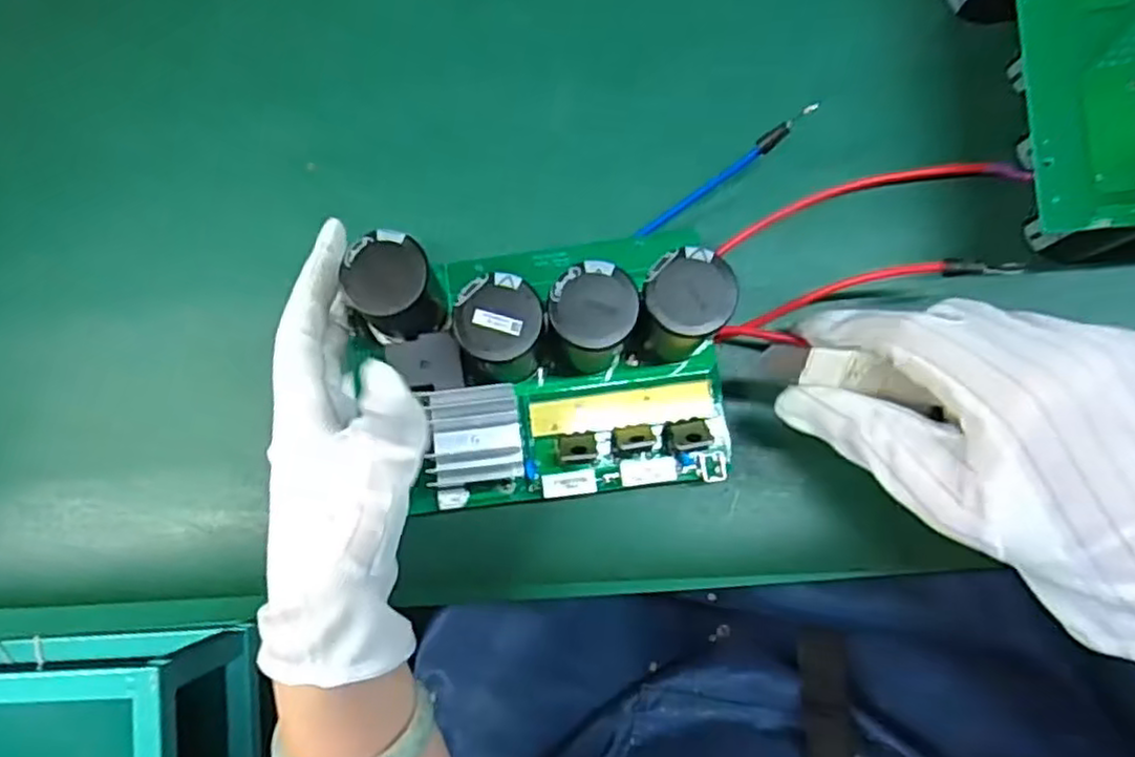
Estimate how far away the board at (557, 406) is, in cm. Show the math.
Edge pixels: (353, 318), (727, 476)
Physical size ≈ 16.7 cm
Size in the image = √((727 − 353)² + (476 − 318)²) = 406 px
Focal length ≈ 730 px
Distance from the camera = focal length × physical size ÷ size in the image = 730 × 16.7 ÷ 406 = 30.0 cm
